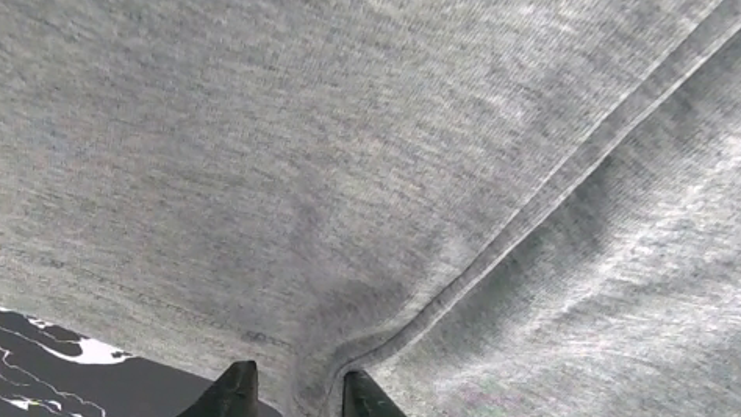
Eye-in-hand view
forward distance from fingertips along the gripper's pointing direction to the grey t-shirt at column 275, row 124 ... 0.014 m
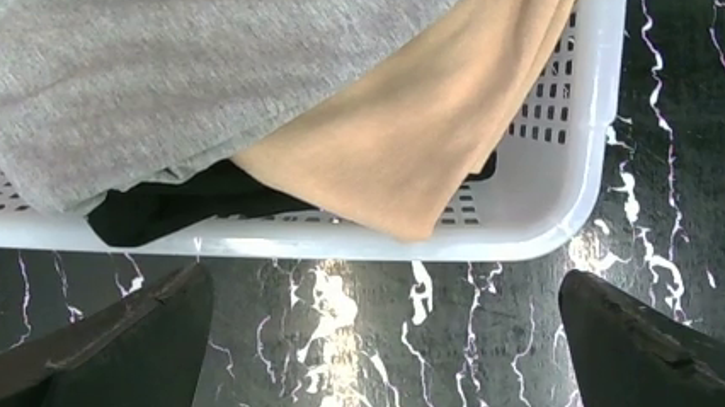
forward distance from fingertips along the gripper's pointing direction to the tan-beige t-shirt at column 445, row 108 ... 0.128 m
